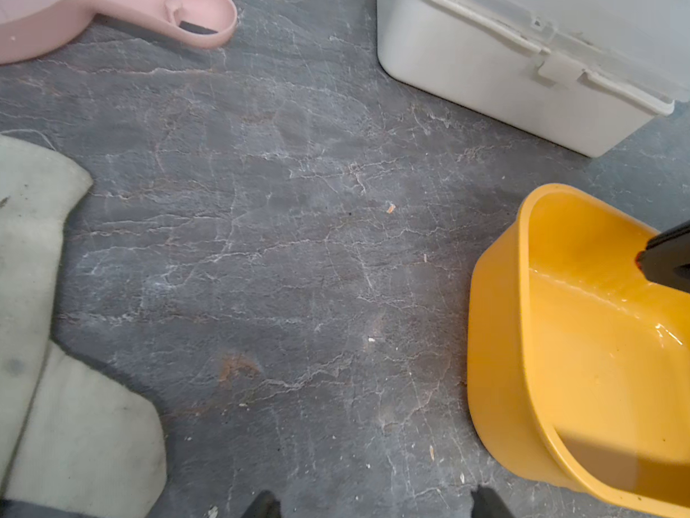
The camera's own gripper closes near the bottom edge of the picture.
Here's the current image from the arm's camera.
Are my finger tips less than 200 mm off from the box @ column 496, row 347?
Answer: Yes.
